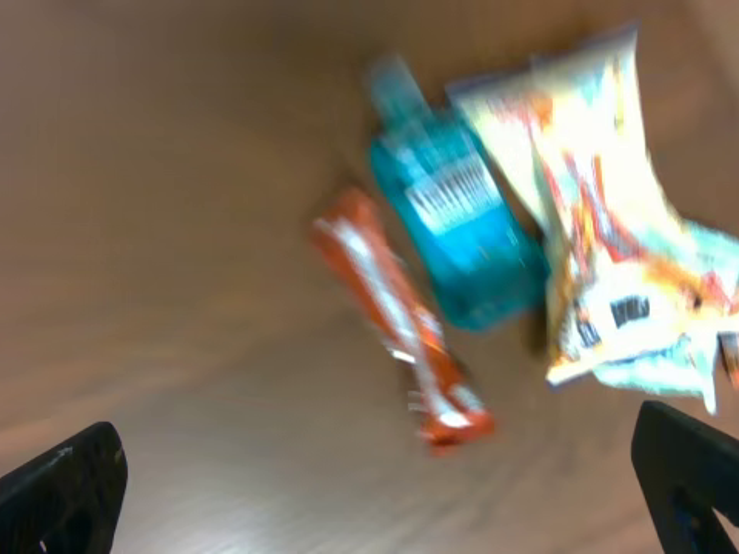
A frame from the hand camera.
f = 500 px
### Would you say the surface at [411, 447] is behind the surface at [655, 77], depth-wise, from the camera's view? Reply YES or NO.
NO.

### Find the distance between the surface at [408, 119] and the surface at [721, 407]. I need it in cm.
33.5

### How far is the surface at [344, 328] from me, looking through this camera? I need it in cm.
35.8

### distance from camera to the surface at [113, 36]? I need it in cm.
35.8

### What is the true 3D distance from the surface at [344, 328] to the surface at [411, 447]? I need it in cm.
9.7

